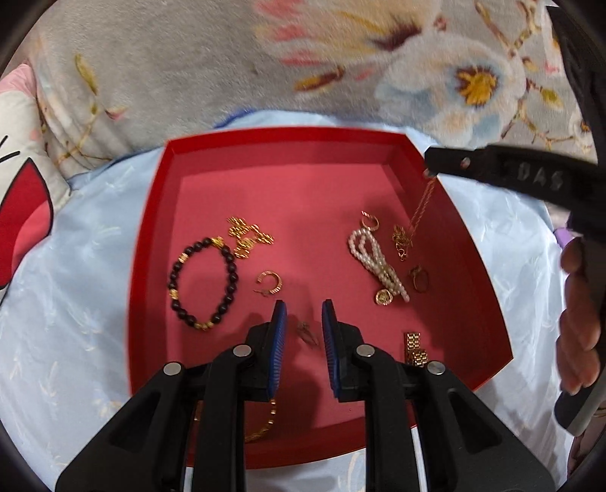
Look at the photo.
1. Can you tell how far point [136, 279] is from the camera? [centimetres]
11.2 cm
2. Find the difference in distance from the camera, point [254, 112] versus point [226, 210]. [centimetres]
4.9 cm
3. Is point [447, 217] out past 28 cm from the camera? Reply YES or NO.
NO
4. does the camera sit more than 30 cm from point [425, 277]
Reply YES or NO.
NO
